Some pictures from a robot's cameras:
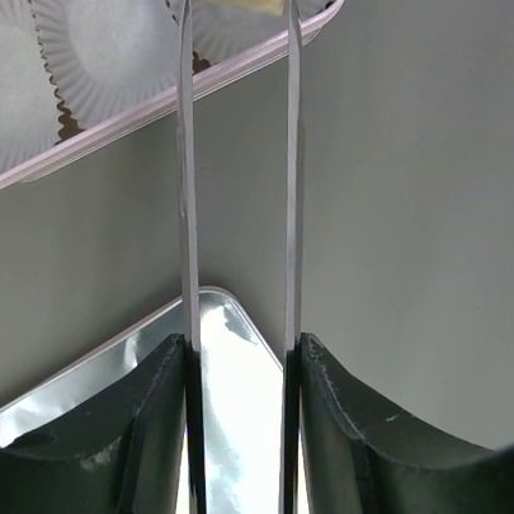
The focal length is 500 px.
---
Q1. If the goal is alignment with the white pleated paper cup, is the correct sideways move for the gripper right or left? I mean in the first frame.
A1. left

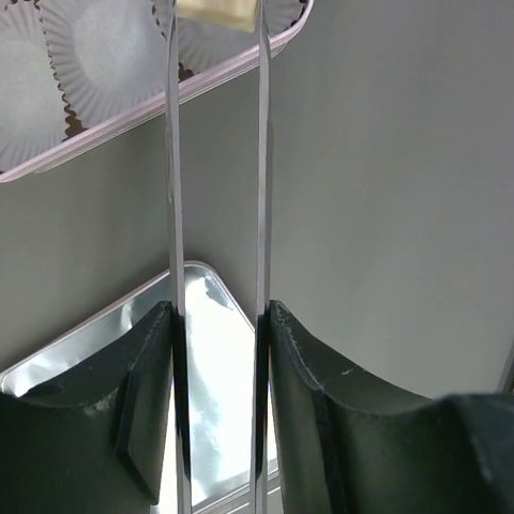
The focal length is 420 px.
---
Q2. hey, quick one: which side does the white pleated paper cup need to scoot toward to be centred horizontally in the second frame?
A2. right

